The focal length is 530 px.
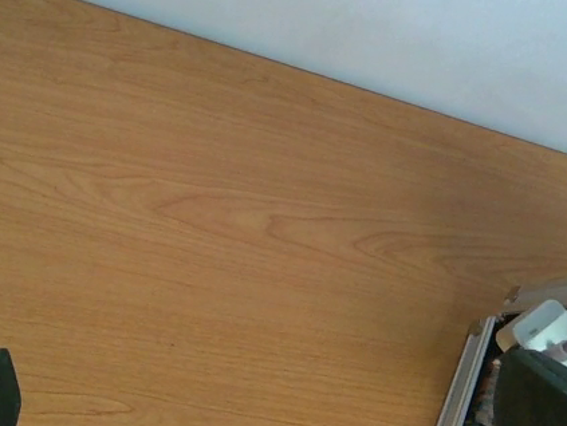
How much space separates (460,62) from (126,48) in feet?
1.18

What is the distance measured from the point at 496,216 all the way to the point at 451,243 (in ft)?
0.27

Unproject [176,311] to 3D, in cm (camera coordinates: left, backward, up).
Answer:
(9.0, -43.5, -8.2)

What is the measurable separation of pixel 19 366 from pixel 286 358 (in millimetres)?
212

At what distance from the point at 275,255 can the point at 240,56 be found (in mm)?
229

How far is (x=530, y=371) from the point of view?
0.09 metres

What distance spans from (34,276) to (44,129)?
0.444 feet

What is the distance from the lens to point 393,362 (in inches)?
19.49

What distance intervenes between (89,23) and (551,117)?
0.55m

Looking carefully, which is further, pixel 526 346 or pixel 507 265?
pixel 507 265

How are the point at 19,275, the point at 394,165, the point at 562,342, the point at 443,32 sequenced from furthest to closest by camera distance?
1. the point at 394,165
2. the point at 443,32
3. the point at 19,275
4. the point at 562,342

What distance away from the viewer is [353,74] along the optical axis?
610 mm

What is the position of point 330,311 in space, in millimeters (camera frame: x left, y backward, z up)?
(-43, -490, -90)

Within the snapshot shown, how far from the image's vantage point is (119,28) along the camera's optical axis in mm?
525

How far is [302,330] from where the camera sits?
0.47m

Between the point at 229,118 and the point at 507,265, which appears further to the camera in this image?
the point at 507,265

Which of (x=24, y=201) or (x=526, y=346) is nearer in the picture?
(x=526, y=346)

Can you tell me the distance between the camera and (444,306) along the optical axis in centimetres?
54.3

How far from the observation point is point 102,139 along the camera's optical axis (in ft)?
1.54

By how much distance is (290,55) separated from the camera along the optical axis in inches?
23.11

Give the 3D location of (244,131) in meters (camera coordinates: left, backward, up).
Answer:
(0.040, -0.533, 0.083)

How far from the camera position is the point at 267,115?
55.3 centimetres

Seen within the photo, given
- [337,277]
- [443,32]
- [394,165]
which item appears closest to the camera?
[337,277]
